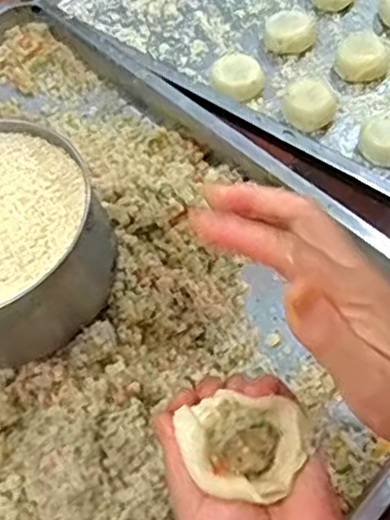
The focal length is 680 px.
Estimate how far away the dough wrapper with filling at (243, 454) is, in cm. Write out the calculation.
Endpoints: (178, 446), (315, 447)
Actual span ~ 7.1 cm
Span in pixels = sqrt((315 - 178)**2 + (447 - 446)**2) = 137 px
Distance from the camera = focal length * actual span / span in pixels = 680 * 7.1 / 137 = 35.2 cm
